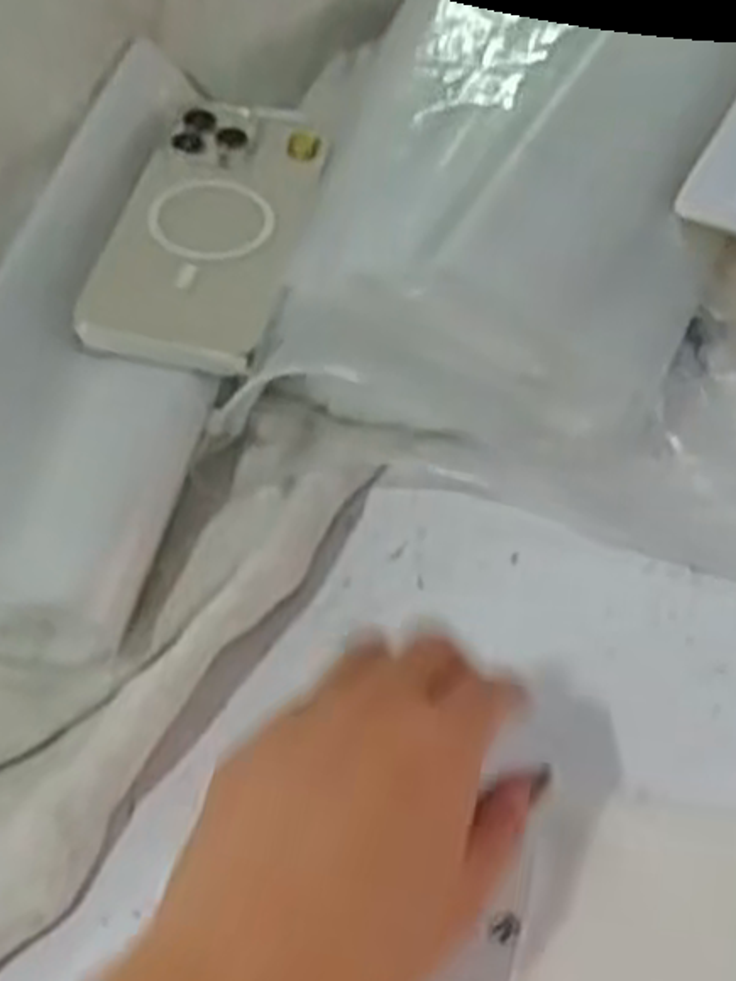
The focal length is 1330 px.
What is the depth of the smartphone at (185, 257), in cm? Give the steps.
Opposite edges: (259, 109), (150, 362)
Actual span across the line of sight: about 12.0 cm
Span in the image = sqrt((259 - 150)^2 + (362 - 109)^2) = 275 px
Depth = focal length * actual span / span in the image = 1330 * 12.0 / 275 = 58.0 cm
